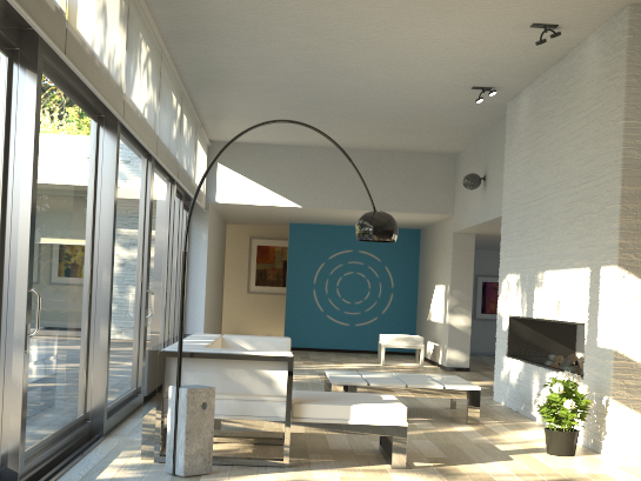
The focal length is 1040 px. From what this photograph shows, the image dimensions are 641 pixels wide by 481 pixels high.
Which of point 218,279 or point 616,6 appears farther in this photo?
point 218,279

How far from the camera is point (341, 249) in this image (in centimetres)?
1806

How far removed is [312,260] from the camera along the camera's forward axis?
1803cm

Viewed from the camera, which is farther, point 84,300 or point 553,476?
point 84,300

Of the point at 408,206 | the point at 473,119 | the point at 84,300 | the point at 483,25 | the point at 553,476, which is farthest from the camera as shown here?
the point at 408,206

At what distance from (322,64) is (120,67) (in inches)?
116

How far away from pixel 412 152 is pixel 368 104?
11.9 ft

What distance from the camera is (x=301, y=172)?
577 inches

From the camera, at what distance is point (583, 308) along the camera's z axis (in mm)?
7628

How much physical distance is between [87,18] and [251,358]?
2060 millimetres

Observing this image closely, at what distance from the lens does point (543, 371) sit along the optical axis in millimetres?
8670

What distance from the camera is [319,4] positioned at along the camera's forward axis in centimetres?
745

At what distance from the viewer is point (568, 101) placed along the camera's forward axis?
27.6 ft

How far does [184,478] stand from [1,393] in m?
1.10

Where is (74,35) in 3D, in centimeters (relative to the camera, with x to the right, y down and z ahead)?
(-122, -102, 529)

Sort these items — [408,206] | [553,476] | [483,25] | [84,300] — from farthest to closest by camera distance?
1. [408,206]
2. [483,25]
3. [84,300]
4. [553,476]

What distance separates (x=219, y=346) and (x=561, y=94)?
351 cm

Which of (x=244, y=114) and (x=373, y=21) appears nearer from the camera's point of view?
(x=373, y=21)

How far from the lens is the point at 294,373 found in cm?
1292

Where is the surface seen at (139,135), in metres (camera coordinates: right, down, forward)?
(-1.33, -0.77, 7.74)

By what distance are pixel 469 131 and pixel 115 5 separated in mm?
6873

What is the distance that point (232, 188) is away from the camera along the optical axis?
14.6 metres

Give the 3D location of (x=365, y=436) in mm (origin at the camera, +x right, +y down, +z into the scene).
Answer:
(321, 1407, 7408)
